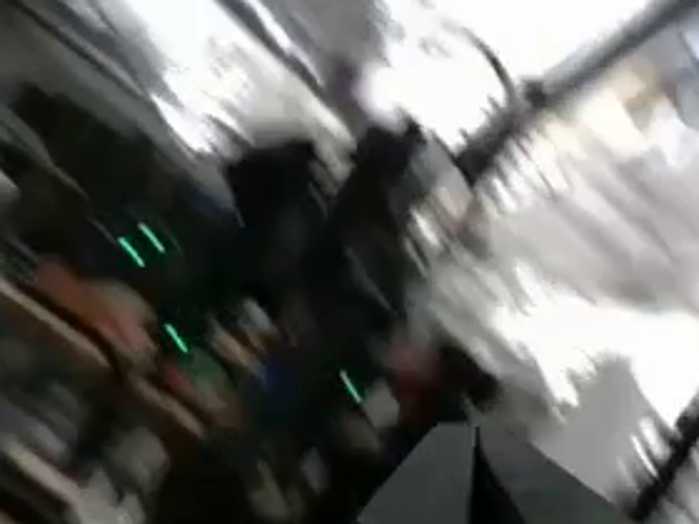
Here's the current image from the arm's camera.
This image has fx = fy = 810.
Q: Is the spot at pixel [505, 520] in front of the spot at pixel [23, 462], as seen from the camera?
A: Yes.
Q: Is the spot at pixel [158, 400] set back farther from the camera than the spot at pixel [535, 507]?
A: Yes.
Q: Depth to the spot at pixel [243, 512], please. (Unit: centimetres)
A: 73.3
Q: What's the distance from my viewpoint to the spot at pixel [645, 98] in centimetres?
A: 324.4
